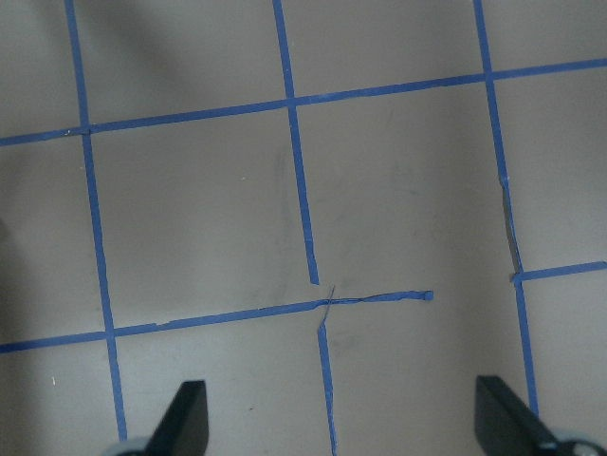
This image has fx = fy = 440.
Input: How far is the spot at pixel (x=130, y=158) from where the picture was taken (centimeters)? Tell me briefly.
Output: 51.7 cm from the camera.
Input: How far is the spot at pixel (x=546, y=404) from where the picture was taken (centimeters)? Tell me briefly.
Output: 52.4 cm from the camera.
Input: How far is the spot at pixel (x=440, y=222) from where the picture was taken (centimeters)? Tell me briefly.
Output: 52.3 cm from the camera.
